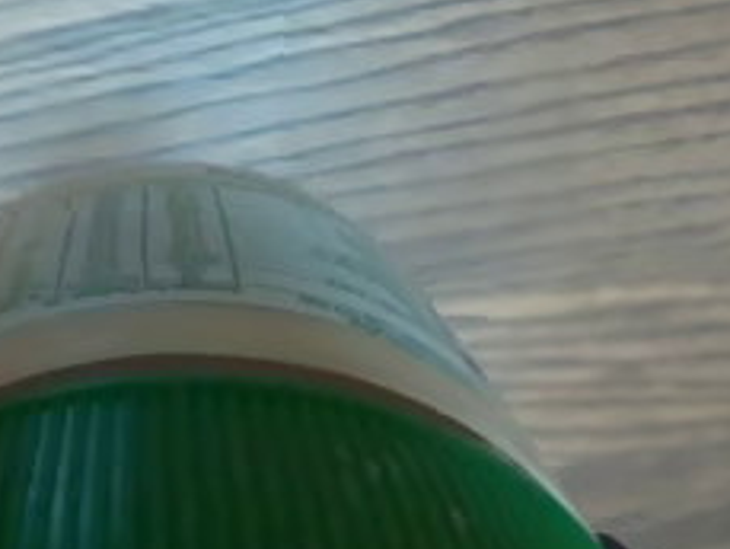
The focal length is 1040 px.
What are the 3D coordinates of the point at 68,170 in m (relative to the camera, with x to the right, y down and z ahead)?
(-0.088, -0.030, 0.295)

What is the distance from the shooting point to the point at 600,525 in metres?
0.350

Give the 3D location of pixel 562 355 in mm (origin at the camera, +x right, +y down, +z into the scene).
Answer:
(60, 25, 340)

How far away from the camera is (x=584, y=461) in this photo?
34.6 cm

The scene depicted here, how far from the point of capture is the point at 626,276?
13.50 inches

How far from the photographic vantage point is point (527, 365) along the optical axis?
338 mm

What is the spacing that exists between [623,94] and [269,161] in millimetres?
113

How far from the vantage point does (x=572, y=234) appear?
33.7cm

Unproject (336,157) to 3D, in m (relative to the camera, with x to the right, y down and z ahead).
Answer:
(-0.010, -0.035, 0.317)

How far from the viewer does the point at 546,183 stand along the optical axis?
334 mm

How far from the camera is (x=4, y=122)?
291mm

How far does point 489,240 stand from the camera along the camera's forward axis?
0.331 metres

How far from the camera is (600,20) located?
33.3 centimetres
